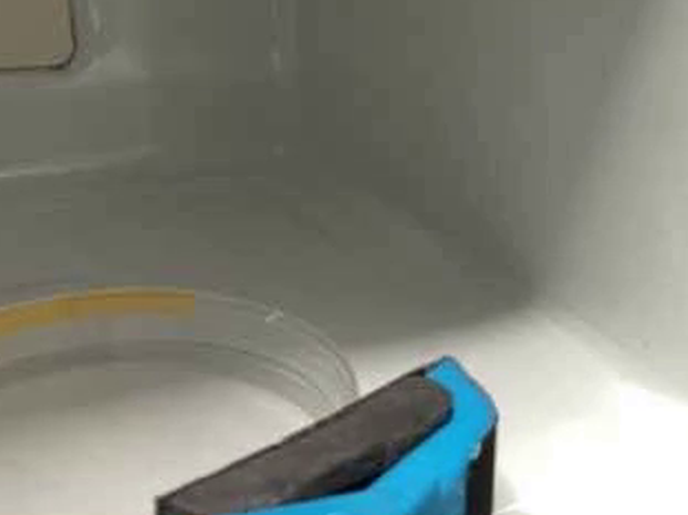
Operator: What's the distance from my viewpoint to the incubator at pixel (631,78), in millimeters? Answer in JSON.
Robot: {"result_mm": 228}
Operator: Is the point at (284,98) more remote from the camera than the point at (476,131)? Answer in JSON.
Robot: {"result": true}
Operator: The point at (624,177) is how far from the camera, in millimeters? Answer in JSON.
Robot: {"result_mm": 235}
Operator: Depth-wise, the point at (631,204) or the point at (467,51): which comes first? Answer in JSON.
Robot: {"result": "point at (631,204)"}
Operator: How far is the point at (284,98) to the incubator at pixel (631,78), in millimeters? Answer in JSON.
Robot: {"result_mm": 188}
Operator: Taking 100 millimeters as the threshold, is the point at (549,248) beyond it from the camera? Answer in JSON.
Robot: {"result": true}
Operator: distance camera the point at (587,177)
[millimeters] Answer in JSON.
Robot: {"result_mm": 249}
